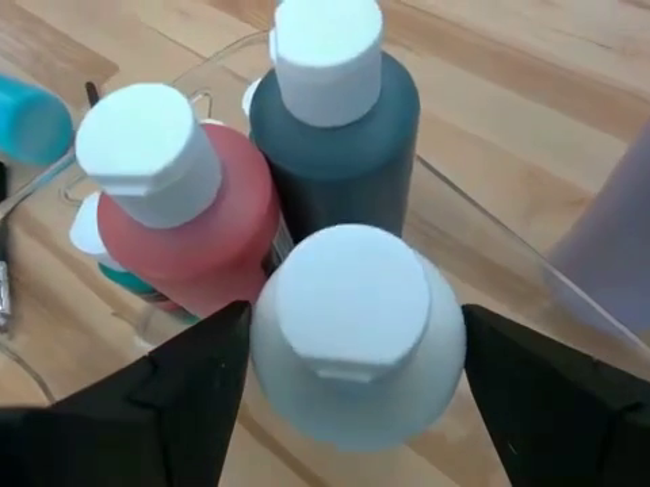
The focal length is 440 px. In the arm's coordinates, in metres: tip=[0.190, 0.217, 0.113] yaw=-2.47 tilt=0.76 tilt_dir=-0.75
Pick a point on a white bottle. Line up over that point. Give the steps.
White bottle: at (358, 326)
Where the gripper would land: (356, 320)
Error right in the picture ≈ 0.001 m
Error up in the picture ≈ -0.008 m
Picture right, in the arm's axes = (cos(yaw), sin(yaw)) = (cos(-2.47), sin(-2.47)) = (-0.783, -0.622)
Picture up, in the arm's axes = (-sin(yaw), cos(yaw)) = (0.622, -0.783)
Move = error right × picture right + error up × picture up = 0.001 × (-0.783, -0.622) + (-0.008) × (0.622, -0.783) = (-0.006, 0.006) m
New position = tip + move = (0.190, 0.217) + (-0.006, 0.006) = (0.184, 0.223) m
Length of the move = √((-0.006)² + 0.006²) = 0.008 m
Lined up before the move (within 0.02 m)? 0.008 < 0.02, so yes
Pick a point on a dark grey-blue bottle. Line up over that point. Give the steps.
Dark grey-blue bottle: at (333, 115)
Where the gripper would land: (356, 320)
Error right in the picture ≈ -0.004 m
Error up in the picture ≈ 0.052 m
Picture right, in the arm's axes = (cos(yaw), sin(yaw)) = (cos(-2.47), sin(-2.47)) = (-0.783, -0.622)
Picture up, in the arm's axes = (-sin(yaw), cos(yaw)) = (0.622, -0.783)
Move = error right × picture right + error up × picture up = -0.004 × (-0.783, -0.622) + 0.052 × (0.622, -0.783) = (0.035, -0.038) m
New position = tip + move = (0.190, 0.217) + (0.035, -0.038) = (0.225, 0.179) m
Length of the move = √(0.035² + (-0.038)²) = 0.052 m
Lined up before the move (within 0.02 m)? 0.052 ≥ 0.02, so no
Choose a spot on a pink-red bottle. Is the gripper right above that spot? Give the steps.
Pink-red bottle: at (188, 214)
Where the gripper would land: (356, 320)
Error right in the picture ≈ -0.040 m
Error up in the picture ≈ 0.024 m
Picture right, in the arm's axes = (cos(yaw), sin(yaw)) = (cos(-2.47), sin(-2.47)) = (-0.783, -0.622)
Picture up, in the arm's axes = (-sin(yaw), cos(yaw)) = (0.622, -0.783)
Move = error right × picture right + error up × picture up = -0.040 × (-0.783, -0.622) + 0.024 × (0.622, -0.783) = (0.046, 0.006) m
New position = tip + move = (0.190, 0.217) + (0.046, 0.006) = (0.236, 0.223) m
Length of the move = √(0.046² + 0.006²) = 0.046 m
Lined up (within 0.02 m)? 0.046 ≥ 0.02, so no
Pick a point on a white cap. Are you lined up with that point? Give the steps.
White cap: at (146, 156)
Where the gripper would land: (356, 320)
Error right in the picture ≈ -0.042 m
Error up in the picture ≈ 0.028 m
Picture right, in the arm's axes = (cos(yaw), sin(yaw)) = (cos(-2.47), sin(-2.47)) = (-0.783, -0.622)
Picture up, in the arm's axes = (-sin(yaw), cos(yaw)) = (0.622, -0.783)
Move = error right × picture right + error up × picture up = -0.042 × (-0.783, -0.622) + 0.028 × (0.622, -0.783) = (0.050, 0.004) m
New position = tip + move = (0.190, 0.217) + (0.050, 0.004) = (0.240, 0.221) m
Length of the move = √(0.050² + 0.004²) = 0.050 m
Lined up (within 0.02 m)? 0.050 ≥ 0.02, so no
